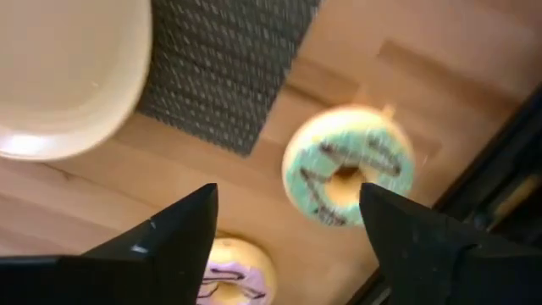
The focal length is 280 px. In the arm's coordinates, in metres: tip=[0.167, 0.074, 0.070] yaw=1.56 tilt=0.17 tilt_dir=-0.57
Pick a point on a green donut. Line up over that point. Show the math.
Green donut: pixel (347, 177)
Going straight down, the gripper lands at: (298, 118)
Offset right in the image ≈ 0.034 m
Offset up in the image ≈ -0.035 m
Image right, in the arm's axes = (cos(yaw), sin(yaw)) = (cos(1.56), sin(1.56)) = (0.011, 1.000)
Image up, in the arm's axes = (-sin(yaw), cos(yaw)) = (-1.000, 0.011)
Move = offset right × image right + offset up × image up = 0.034 × (0.011, 1.000) + (-0.035) × (-1.000, 0.011) = (0.035, 0.034) m
Target = tip + move = (0.167, 0.074) + (0.035, 0.034) = (0.202, 0.108) m
Distance to move = √(0.035² + 0.034²) = 0.049 m
Lined up before the move (within 0.02 m)? 0.049 ≥ 0.02, so no
